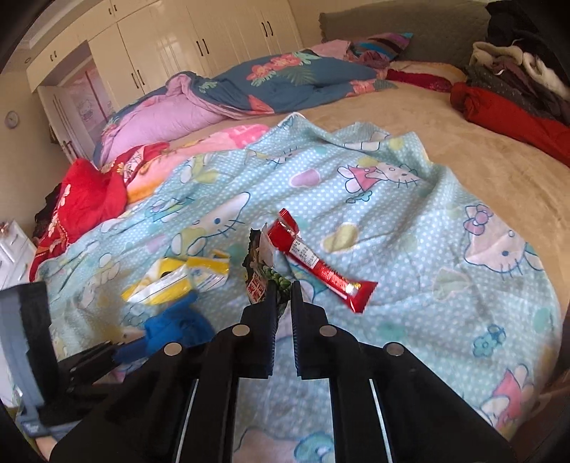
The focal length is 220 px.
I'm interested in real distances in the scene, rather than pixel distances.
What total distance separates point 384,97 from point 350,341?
779 millimetres

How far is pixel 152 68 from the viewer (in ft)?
5.078

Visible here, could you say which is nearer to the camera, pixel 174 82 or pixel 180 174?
pixel 180 174

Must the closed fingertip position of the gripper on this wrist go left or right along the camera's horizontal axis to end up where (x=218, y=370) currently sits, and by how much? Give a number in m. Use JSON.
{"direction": "left", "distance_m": 0.022}

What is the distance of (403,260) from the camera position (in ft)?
0.509

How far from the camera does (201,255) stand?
0.219 meters

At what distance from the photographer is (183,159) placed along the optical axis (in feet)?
1.238

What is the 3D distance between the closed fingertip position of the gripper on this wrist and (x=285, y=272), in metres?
0.058

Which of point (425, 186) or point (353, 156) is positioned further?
point (353, 156)

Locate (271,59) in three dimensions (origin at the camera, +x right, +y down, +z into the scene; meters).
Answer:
(-0.047, -0.693, 0.665)

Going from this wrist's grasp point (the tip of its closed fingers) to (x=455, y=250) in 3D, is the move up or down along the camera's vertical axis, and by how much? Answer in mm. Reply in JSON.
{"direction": "up", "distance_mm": 22}

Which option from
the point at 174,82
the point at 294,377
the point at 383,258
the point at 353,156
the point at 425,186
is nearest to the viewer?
the point at 294,377

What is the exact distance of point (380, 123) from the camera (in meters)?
0.408

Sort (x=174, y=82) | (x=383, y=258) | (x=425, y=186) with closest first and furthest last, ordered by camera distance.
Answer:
(x=383, y=258)
(x=425, y=186)
(x=174, y=82)

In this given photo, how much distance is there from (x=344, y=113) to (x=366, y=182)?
0.395 m

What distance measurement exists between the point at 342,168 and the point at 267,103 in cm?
52.6

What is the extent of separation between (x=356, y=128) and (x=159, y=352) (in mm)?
474

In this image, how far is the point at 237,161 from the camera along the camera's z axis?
0.328m

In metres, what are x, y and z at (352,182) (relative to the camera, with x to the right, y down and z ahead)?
(0.078, -0.059, 0.236)

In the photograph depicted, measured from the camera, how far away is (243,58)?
1920mm

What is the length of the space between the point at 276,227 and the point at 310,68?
0.698 metres

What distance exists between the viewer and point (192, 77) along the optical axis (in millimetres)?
838

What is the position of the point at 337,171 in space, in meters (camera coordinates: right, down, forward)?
(0.064, -0.075, 0.248)

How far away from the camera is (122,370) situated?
0.137 metres

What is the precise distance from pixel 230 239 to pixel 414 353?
19.4 cm

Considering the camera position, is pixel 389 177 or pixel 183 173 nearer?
pixel 389 177

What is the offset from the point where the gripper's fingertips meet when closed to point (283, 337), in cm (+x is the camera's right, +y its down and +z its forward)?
(-0.1, 3.9, 1.8)
